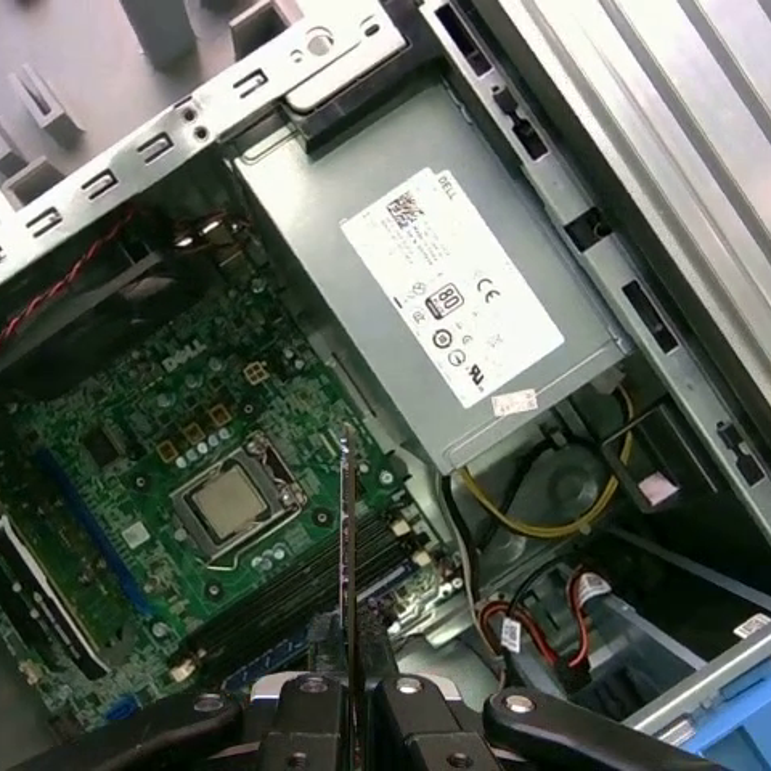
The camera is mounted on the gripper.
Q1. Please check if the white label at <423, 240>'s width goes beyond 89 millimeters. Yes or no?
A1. no

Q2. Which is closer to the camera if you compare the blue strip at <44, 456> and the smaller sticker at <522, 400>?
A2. The closer one is the smaller sticker.

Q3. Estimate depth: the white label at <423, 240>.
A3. Roughly 222 millimeters.

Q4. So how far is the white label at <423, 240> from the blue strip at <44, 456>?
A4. I'd say 252 millimeters.

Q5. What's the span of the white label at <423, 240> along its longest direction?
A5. It measures roughly 77 millimeters.

